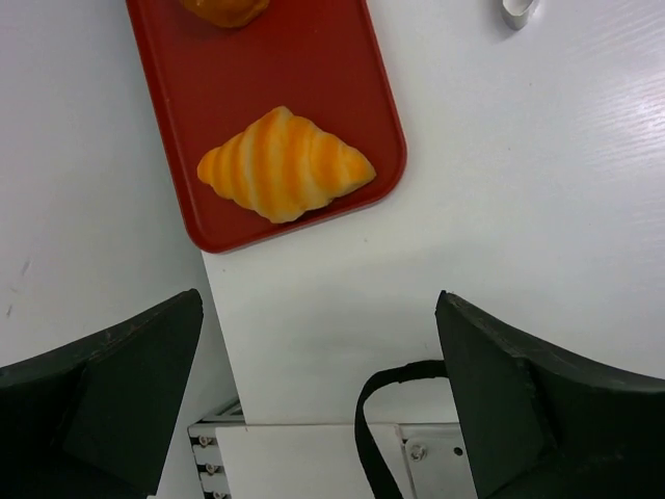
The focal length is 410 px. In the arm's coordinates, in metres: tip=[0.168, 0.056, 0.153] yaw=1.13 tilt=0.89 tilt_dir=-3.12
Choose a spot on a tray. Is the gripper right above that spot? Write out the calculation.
Tray: at (308, 56)
Going straight down, the gripper lands at: (431, 256)
Error right in the image ≈ -0.091 m
Error up in the image ≈ 0.146 m
Image right, in the arm's axes = (cos(yaw), sin(yaw)) = (cos(1.13), sin(1.13)) = (0.427, 0.904)
Image up, in the arm's axes = (-sin(yaw), cos(yaw)) = (-0.904, 0.427)
Move = error right × image right + error up × image up = -0.091 × (0.427, 0.904) + 0.146 × (-0.904, 0.427) = (-0.171, -0.020) m
Target = tip + move = (0.168, 0.056) + (-0.171, -0.020) = (-0.003, 0.036) m
Distance to move = √((-0.171)² + (-0.020)²) = 0.172 m
Lined up (within 0.02 m)? 0.172 ≥ 0.02, so no
